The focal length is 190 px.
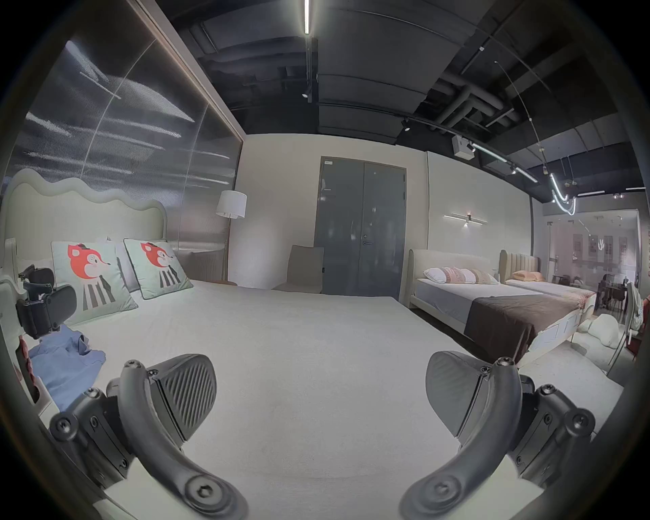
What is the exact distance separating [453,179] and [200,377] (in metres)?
4.091

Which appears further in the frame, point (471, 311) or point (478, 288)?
point (478, 288)

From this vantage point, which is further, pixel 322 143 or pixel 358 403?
pixel 322 143

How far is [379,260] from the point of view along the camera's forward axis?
2971 millimetres

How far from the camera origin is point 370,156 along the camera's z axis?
9.344ft

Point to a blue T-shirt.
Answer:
(66, 366)

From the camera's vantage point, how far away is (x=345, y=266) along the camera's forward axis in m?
2.952

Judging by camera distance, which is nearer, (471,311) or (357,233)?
(471,311)

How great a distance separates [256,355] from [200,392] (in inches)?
18.04

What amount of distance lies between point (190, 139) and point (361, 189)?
8.177 feet

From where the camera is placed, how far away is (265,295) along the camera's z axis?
116.9cm

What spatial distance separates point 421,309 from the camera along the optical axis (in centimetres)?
253.5

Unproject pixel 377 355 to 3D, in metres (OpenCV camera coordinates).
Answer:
(0.170, 0.303, 0.555)

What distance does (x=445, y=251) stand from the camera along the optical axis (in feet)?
9.678

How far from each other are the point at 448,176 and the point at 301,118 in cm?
286.9

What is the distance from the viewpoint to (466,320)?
1.470 m

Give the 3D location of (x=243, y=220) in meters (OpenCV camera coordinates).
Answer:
(-1.272, -0.633, 2.793)

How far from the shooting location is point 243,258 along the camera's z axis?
2806mm
